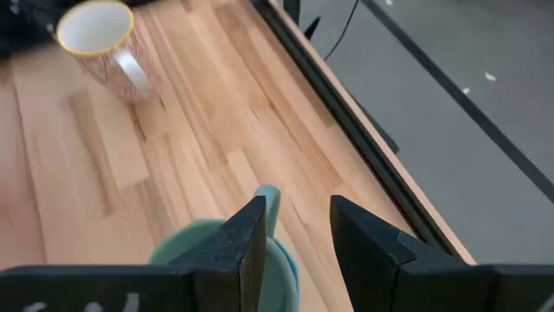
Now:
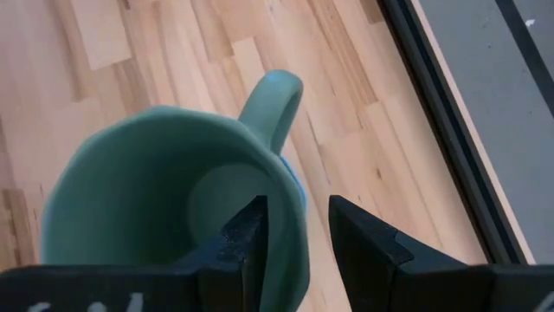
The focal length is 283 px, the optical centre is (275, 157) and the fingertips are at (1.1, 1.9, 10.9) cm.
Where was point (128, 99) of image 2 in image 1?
[148, 209]
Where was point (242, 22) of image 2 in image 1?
[233, 140]
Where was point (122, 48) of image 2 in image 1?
[142, 171]
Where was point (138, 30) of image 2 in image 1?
[153, 156]
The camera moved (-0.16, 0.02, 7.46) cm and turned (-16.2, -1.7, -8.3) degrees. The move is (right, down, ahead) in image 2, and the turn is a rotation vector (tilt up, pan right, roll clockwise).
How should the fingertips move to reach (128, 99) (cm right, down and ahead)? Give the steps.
In image 1: (148, 209)
Lens distortion: small
Without the rotation = (148, 209) rotated by (16.2, 1.7, 8.3) degrees = (158, 110)
Disparity in x = 158 - 128 = 30 px
Pixels from centre = 158 - 275 = -117 px
Depth = (focal length · move right - pixels from centre · move ahead) / disparity = (283 · (-0.16) - (-117) · 7.46) / 30 = (-45.28 - (-872.82)) / 30 = 827.54 / 30 = 27.6 cm
Right of the camera ≈ -14.5 cm
Down from the camera ≈ -5.7 cm
From the fingertips = (right, down, depth) - fingertips = (-14.5, -5.7, 27.6) - (1.1, 1.9, 10.9) = (-15.6, -7.6, 16.7) cm
Between the fingers? no
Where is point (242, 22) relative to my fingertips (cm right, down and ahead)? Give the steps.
In image 1: (233, 140)
Lens distortion: small
Without the rotation = (233, 140) rotated by (16.2, 1.7, 8.3) degrees = (248, 51)
Disparity in y = 51 - 22 = 29 px
Pixels from centre = 51 - 157 = -106 px
Depth = (focal length · move down - pixels from centre · move ahead) / disparity = (283 · 0.02 - (-106) · 7.46) / 29 = (5.66 - (-790.76)) / 29 = 796.42 / 29 = 27.5 cm
Right of the camera ≈ -3.2 cm
Down from the camera ≈ -13.3 cm
From the fingertips = (right, down, depth) - fingertips = (-3.2, -13.3, 27.5) - (1.1, 1.9, 10.9) = (-4.3, -15.2, 16.6) cm
Between the fingers? no
